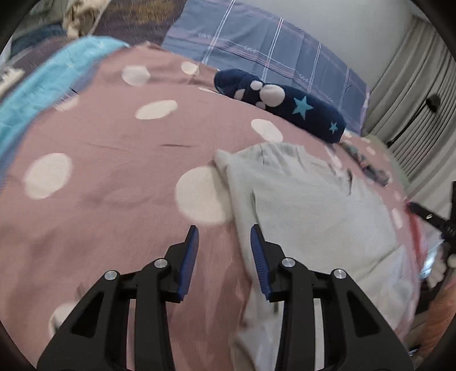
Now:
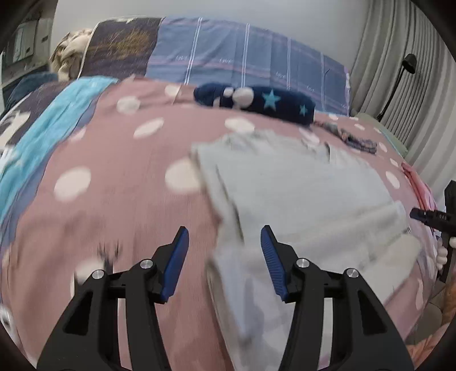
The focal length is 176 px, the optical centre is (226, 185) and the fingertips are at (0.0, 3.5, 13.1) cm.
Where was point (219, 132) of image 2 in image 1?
[245, 135]
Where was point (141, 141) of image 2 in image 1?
[146, 127]
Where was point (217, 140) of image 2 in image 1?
[248, 149]
